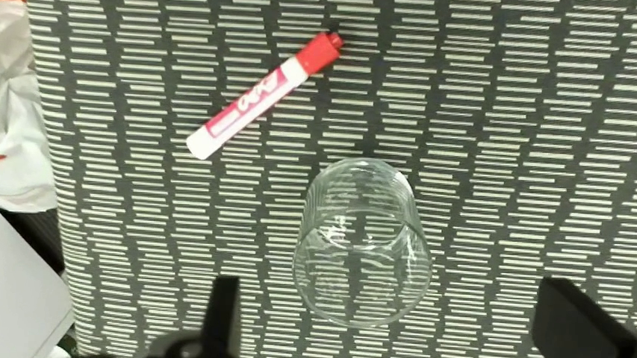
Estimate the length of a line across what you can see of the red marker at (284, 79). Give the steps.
Physical size ≈ 12.0 cm
Endpoints: (192, 153), (339, 36)
Size in the image = √((339 − 192)² + (153 − 36)²) = 188 px
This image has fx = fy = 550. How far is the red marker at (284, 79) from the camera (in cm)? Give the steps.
Depth = focal length × physical size / size in the image = 550 × 12.0 / 188 = 35.1 cm
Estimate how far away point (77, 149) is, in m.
0.390
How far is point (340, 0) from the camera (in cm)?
33.4
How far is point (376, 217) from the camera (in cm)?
39.4
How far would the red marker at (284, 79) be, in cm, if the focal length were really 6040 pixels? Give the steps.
Depth = focal length × physical size / size in the image = 6040 × 12.0 / 188 = 385.5 cm
